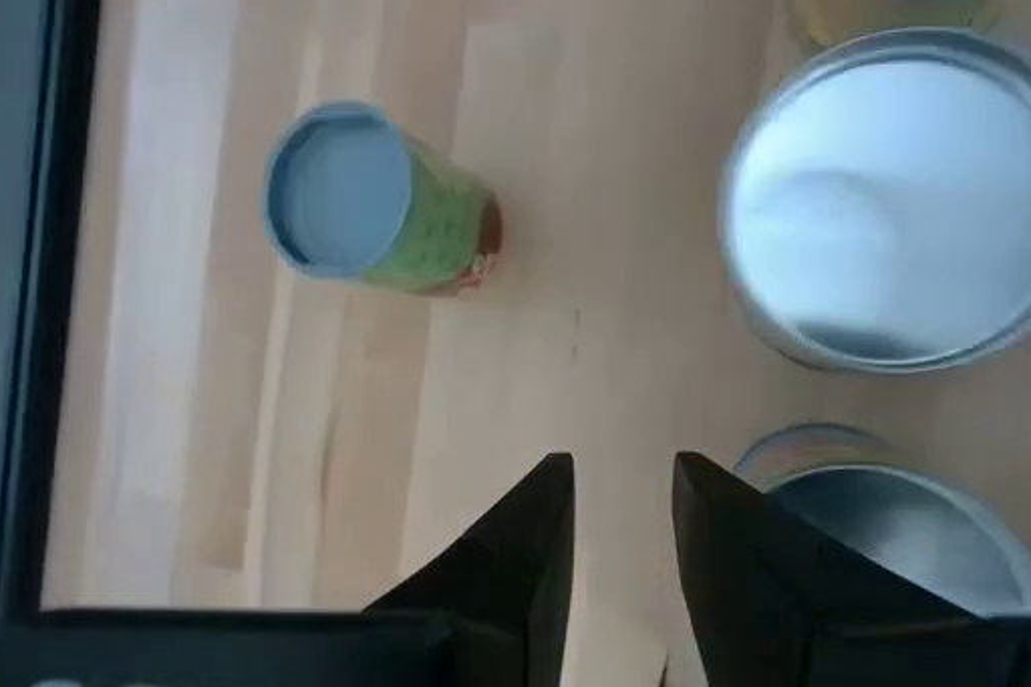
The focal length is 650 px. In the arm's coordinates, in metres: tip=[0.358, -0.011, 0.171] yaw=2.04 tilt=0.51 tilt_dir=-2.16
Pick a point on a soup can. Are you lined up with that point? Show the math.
Soup can: pixel (913, 202)
Going straight down, the gripper lands at: (694, 443)
Offset right in the image ≈ 0.054 m
Offset up in the image ≈ 0.052 m
Image right, in the arm's axes = (cos(yaw), sin(yaw)) = (cos(2.04), sin(2.04)) = (-0.452, 0.892)
Image up, in the arm's axes = (-sin(yaw), cos(yaw)) = (-0.892, -0.452)
Move = offset right · image right + offset up · image up = 0.054 · (-0.452, 0.892) + 0.052 · (-0.892, -0.452) = (-0.071, 0.025) m
Target = tip + move = (0.358, -0.011) + (-0.071, 0.025) = (0.287, 0.014) m
Length of the move = √((-0.071)² + 0.025²) = 0.075 m
Lined up (within 0.02 m)? 0.075 ≥ 0.02, so no
